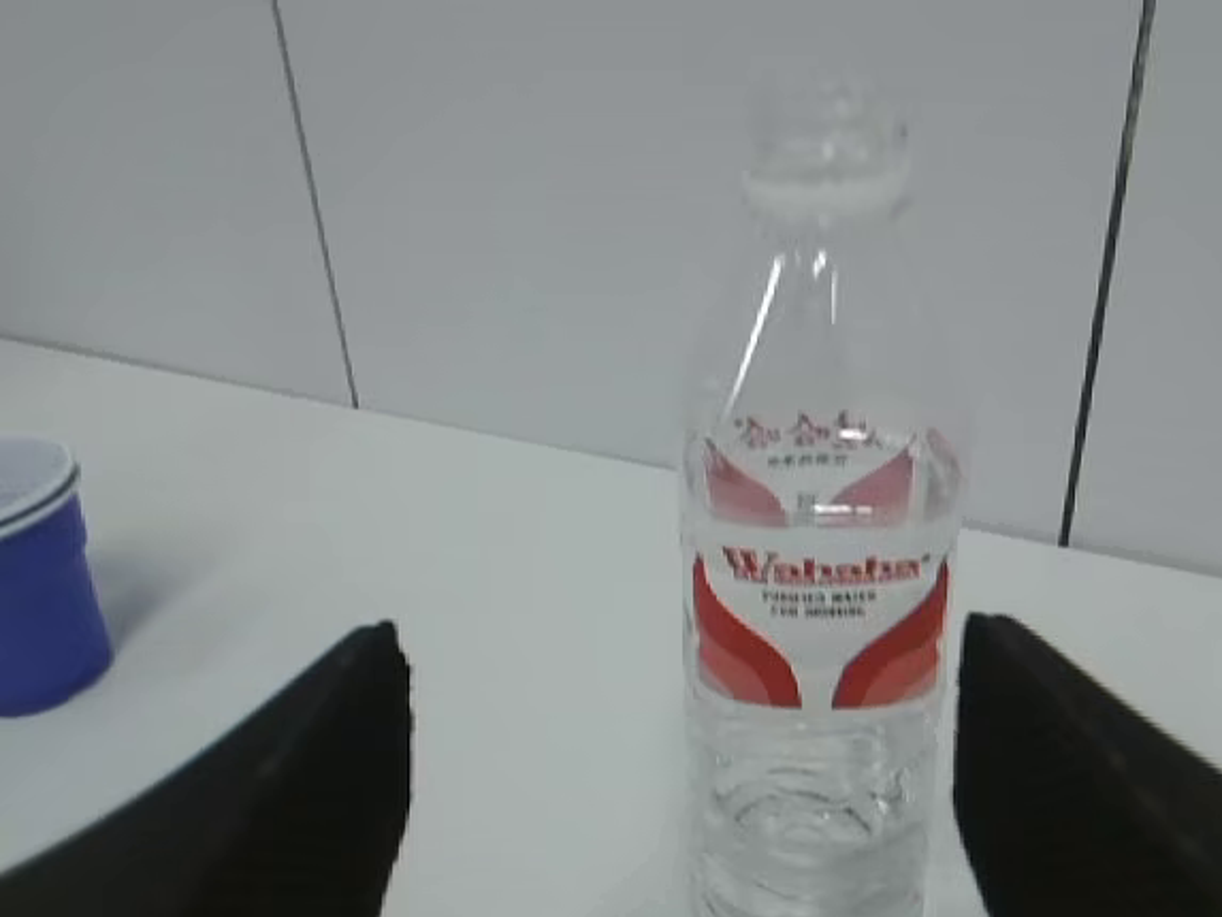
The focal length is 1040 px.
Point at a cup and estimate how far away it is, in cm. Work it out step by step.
Pixel: (35, 598)
Edge pixels: (56, 444), (56, 704)
Size in pixels = 704 - 444 = 260 px
Real size: about 9.8 cm
Depth = focal length * real size / size in pixels = 1040 * 9.8 / 260 = 39.2 cm
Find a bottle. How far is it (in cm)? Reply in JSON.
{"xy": [822, 704], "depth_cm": 22.0}
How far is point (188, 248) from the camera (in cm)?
62.9
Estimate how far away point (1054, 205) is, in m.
0.400
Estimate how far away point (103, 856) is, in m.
0.073
